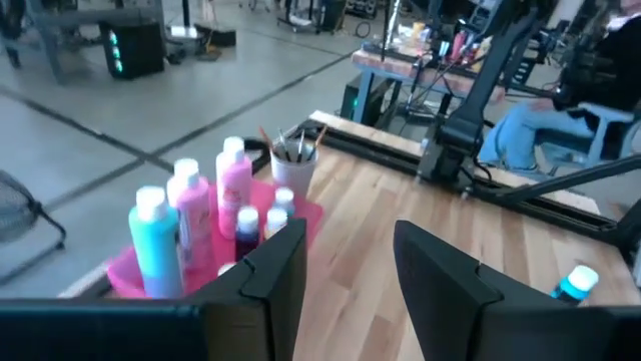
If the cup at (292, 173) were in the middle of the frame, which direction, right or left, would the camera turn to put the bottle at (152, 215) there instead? left
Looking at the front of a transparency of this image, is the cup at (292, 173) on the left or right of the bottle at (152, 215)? right
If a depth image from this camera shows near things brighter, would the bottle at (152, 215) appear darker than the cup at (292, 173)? no
